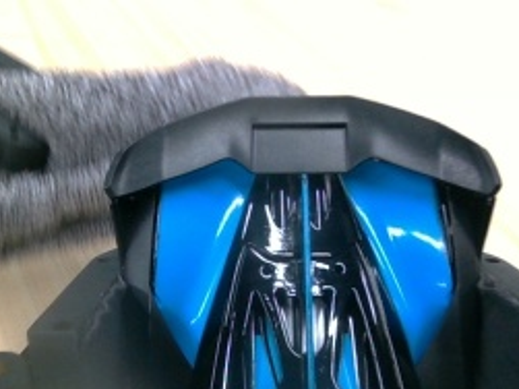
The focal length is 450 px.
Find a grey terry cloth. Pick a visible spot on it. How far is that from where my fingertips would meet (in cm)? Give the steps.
Where the fingertips would meet: at (286, 282), depth ~ 11.2 cm
Grey terry cloth: at (1, 212), depth ~ 15.0 cm
Ahead = object depth - fingertip depth = 15.0 - 11.2 = 3.8 cm
Right of the fingertips ~ -9.3 cm
Down from the fingertips ~ -2.1 cm
Straight-line distance = sqrt(ahead**2 + right**2 + down**2) = sqrt(3.8**2 + (-9.3)**2 + (-2.1)**2) = 10.3 cm
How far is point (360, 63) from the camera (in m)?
0.29
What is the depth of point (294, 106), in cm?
7.8
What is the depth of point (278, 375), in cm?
7.4
